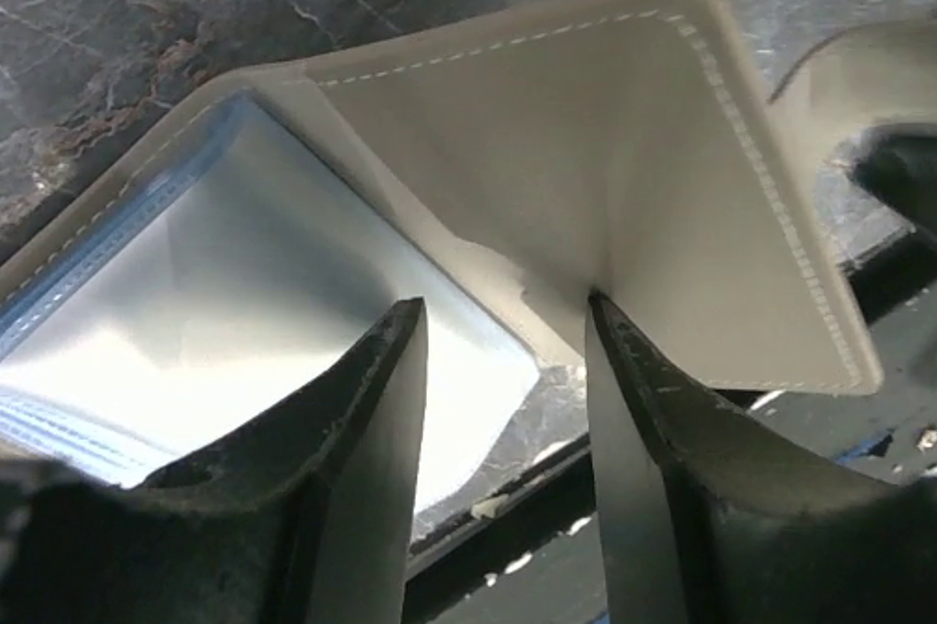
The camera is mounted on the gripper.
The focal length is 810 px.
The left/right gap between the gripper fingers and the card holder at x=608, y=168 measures 0.6 inches to the right.
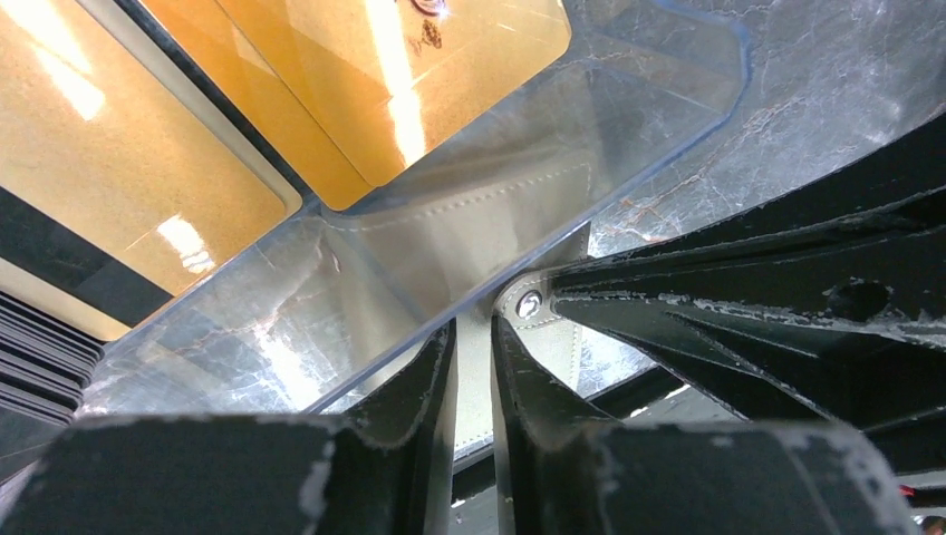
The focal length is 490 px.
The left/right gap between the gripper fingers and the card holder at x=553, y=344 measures 1.1 inches to the right.
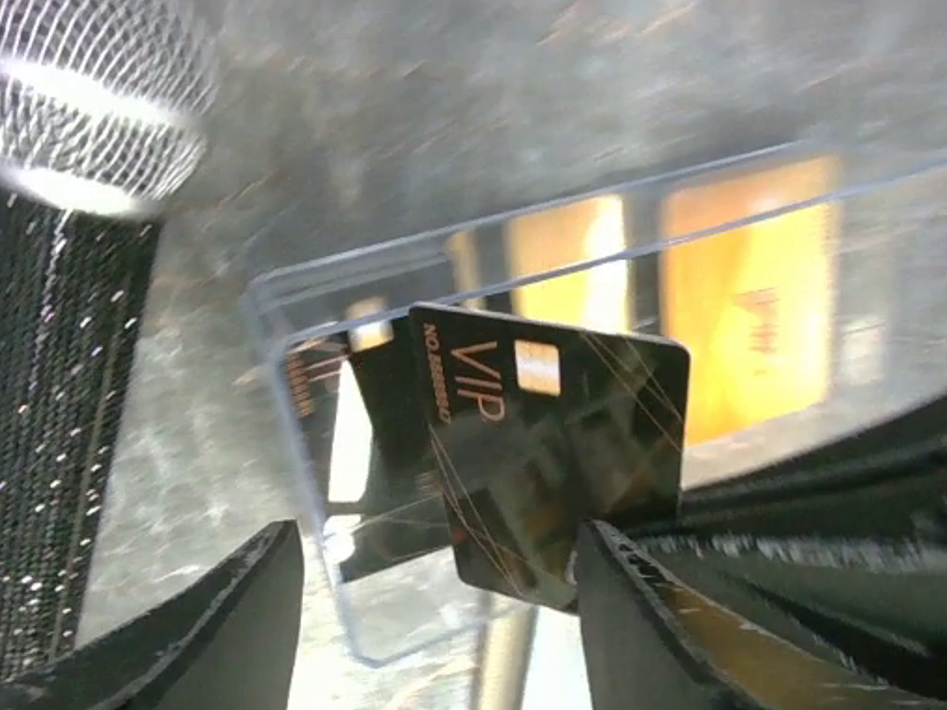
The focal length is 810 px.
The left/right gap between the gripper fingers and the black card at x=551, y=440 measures 0.9 inches to the right.
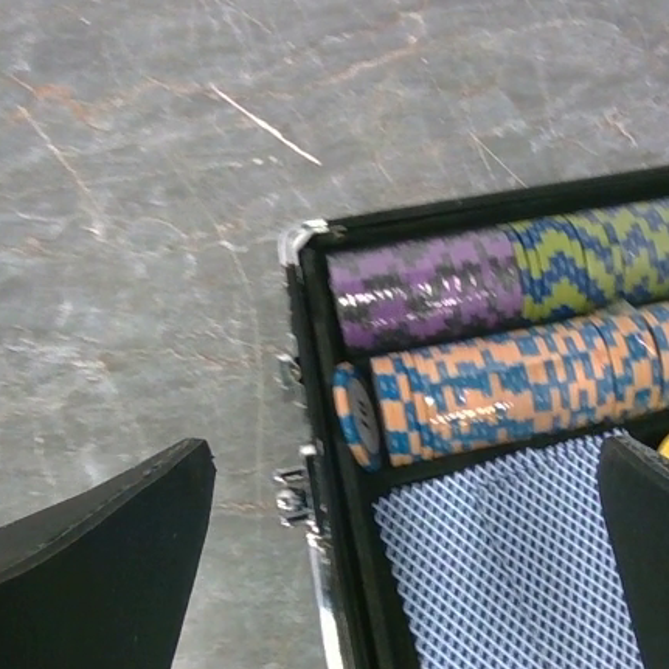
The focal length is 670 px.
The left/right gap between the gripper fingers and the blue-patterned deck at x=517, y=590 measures 1.4 inches to the right.
